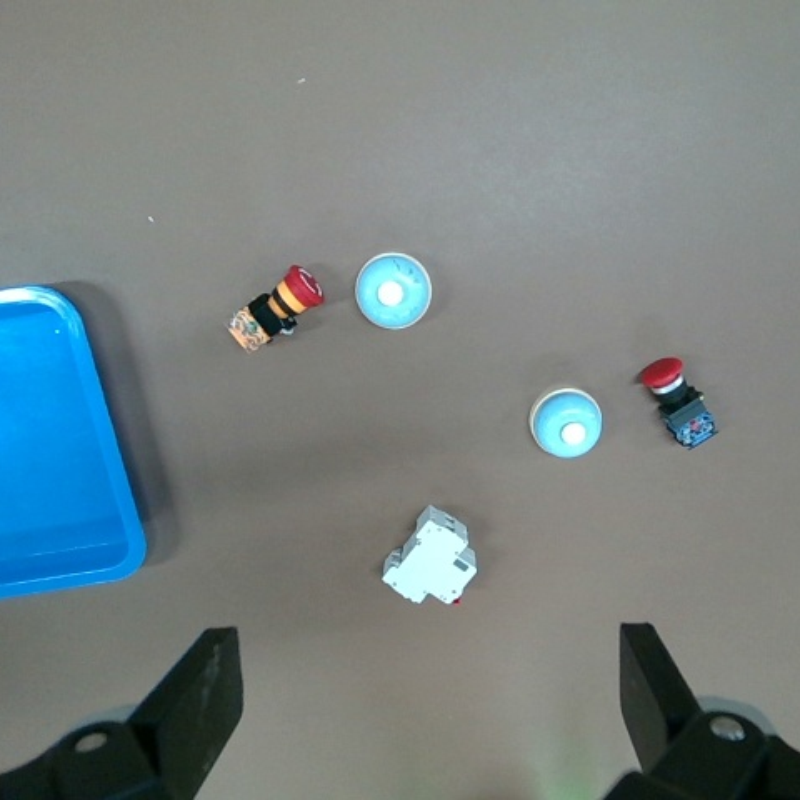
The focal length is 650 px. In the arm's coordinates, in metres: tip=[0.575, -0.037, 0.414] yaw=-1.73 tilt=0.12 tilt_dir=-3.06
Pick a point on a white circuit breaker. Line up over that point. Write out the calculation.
White circuit breaker: pixel (432, 565)
Spot straight below the gripper: (440, 360)
Gap right in the image ~ -0.012 m
Gap up in the image ~ -0.180 m
Image right, in the arm's axes = (cos(yaw), sin(yaw)) = (cos(-1.73), sin(-1.73)) = (-0.159, -0.987)
Image up, in the arm's axes = (-sin(yaw), cos(yaw)) = (0.987, -0.159)
Move = gap right * image right + gap up * image up = -0.012 * (-0.159, -0.987) + (-0.180) * (0.987, -0.159) = (-0.176, 0.040) m
Target = tip + move = (0.575, -0.037) + (-0.176, 0.040) = (0.399, 0.003) m
Distance to move = sqrt((-0.176)**2 + 0.040**2) = 0.180 m
Lined up already (within 0.02 m)? 0.180 >= 0.02, so no
